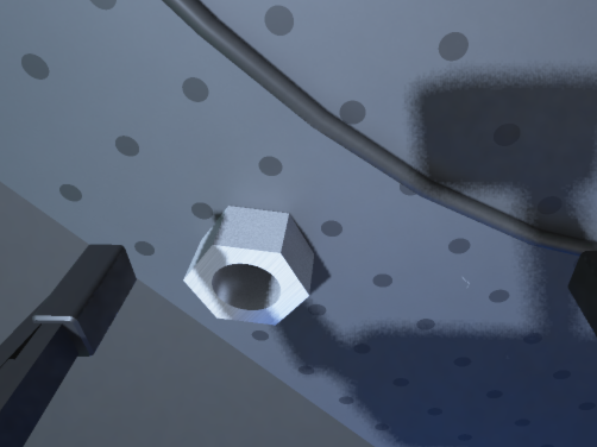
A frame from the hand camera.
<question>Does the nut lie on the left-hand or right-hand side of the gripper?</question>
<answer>Left</answer>
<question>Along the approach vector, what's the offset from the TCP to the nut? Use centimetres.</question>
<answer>3.1 cm</answer>
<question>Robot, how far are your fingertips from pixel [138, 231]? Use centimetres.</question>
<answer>8.2 cm</answer>
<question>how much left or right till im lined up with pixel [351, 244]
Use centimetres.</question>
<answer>Right by 0.2 cm</answer>
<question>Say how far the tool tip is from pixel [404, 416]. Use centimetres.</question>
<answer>14.5 cm</answer>
